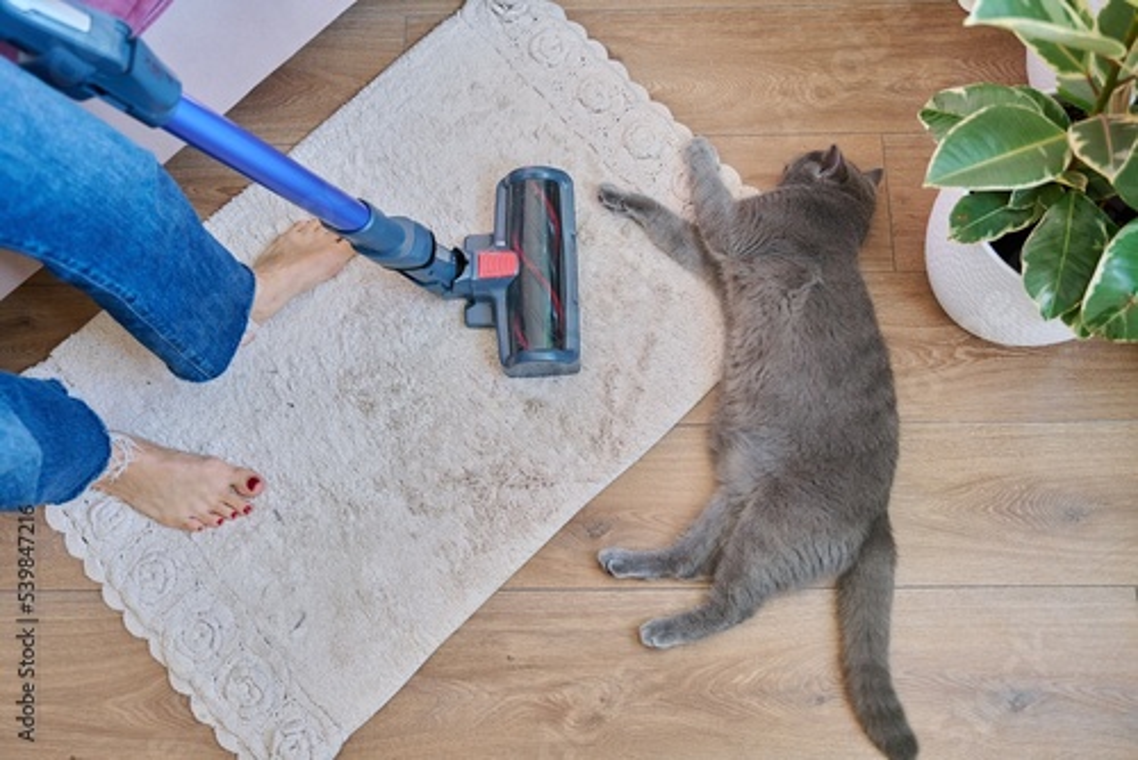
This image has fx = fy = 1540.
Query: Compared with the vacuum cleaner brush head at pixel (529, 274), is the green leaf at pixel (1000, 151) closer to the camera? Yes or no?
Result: Yes
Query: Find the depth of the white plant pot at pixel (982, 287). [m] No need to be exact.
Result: 1.7 meters
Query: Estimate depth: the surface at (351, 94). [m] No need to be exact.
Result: 1.9 meters
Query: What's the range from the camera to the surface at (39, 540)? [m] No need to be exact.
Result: 1.8 meters
